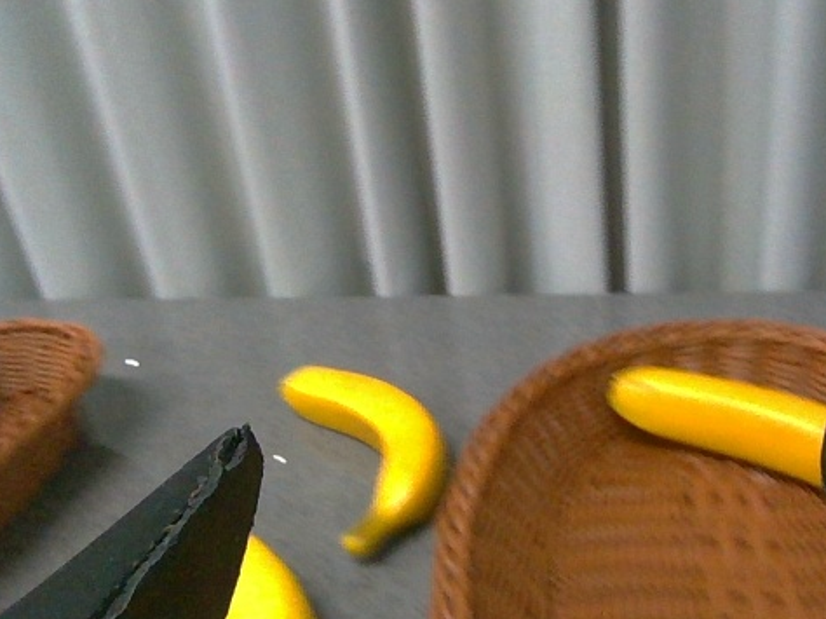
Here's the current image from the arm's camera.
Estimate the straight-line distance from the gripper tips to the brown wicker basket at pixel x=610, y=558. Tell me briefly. Looks like 0.266 m.
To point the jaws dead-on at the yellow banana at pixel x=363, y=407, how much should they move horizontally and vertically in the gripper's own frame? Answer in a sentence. Shift 0.072 m left and 0.217 m down.
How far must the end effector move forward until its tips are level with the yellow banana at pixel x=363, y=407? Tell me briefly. About 0.265 m.
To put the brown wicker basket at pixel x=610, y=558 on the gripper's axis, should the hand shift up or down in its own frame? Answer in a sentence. It's down.
